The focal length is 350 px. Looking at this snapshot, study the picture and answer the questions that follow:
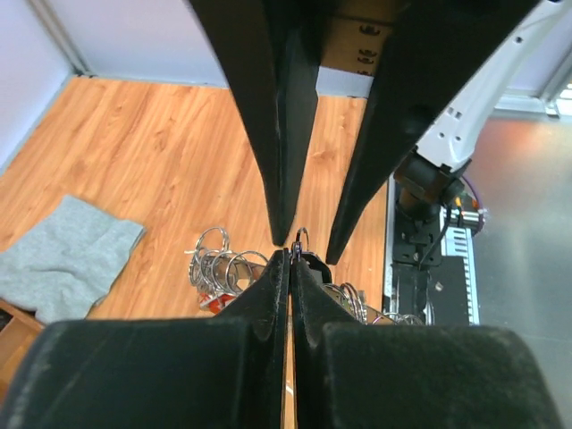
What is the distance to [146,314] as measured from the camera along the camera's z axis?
502mm

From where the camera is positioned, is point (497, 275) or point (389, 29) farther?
point (497, 275)

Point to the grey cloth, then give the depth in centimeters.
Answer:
(63, 259), 51.9 centimeters

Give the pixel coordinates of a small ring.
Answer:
(298, 238)

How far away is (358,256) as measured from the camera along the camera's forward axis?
0.533m

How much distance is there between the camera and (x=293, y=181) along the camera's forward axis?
0.136 m

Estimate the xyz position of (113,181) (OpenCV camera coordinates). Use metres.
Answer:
(-0.321, -0.065, 0.627)

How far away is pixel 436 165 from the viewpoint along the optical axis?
1.411 ft

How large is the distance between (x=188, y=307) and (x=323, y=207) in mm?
260

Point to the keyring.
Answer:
[219,266]

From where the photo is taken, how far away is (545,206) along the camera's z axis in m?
0.561

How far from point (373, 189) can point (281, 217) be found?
0.039m

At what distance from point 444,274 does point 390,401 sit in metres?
0.528

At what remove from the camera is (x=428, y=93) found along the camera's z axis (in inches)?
3.28

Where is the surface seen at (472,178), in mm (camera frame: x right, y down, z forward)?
(310, -67, 595)

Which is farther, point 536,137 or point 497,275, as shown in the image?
point 536,137

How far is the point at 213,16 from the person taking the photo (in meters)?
0.081

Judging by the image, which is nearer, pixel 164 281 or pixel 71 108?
pixel 164 281

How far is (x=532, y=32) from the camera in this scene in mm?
311
